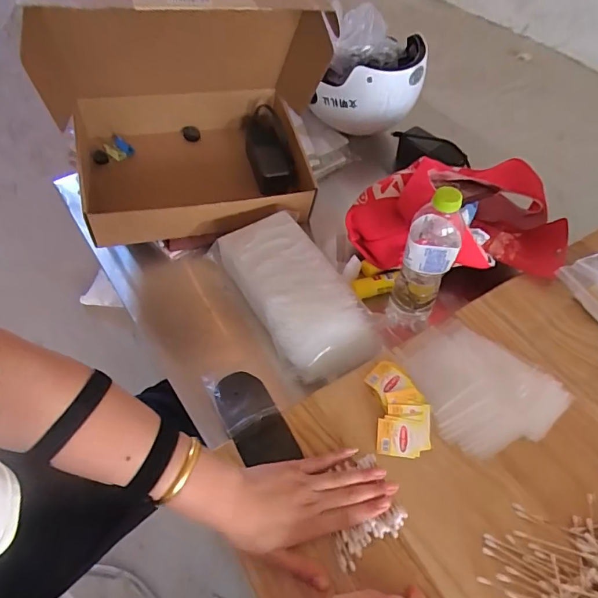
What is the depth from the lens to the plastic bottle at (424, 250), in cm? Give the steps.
Edge pixels: (450, 186), (408, 329)
True span across the line of sight ≈ 19.9 cm
Apparent span = √((450 - 408)² + (329 - 186)²) = 149 px
Focal length ≈ 450 px
Depth = focal length · true span / apparent span = 450 · 19.9 / 149 = 60.1 cm
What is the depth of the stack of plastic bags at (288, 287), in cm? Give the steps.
Edge pixels: (253, 223), (349, 370)
True span across the line of sight ≈ 25.1 cm
Apparent span = √((349 - 253)² + (370 - 223)²) = 176 px
Depth = focal length · true span / apparent span = 450 · 25.1 / 176 = 64.2 cm
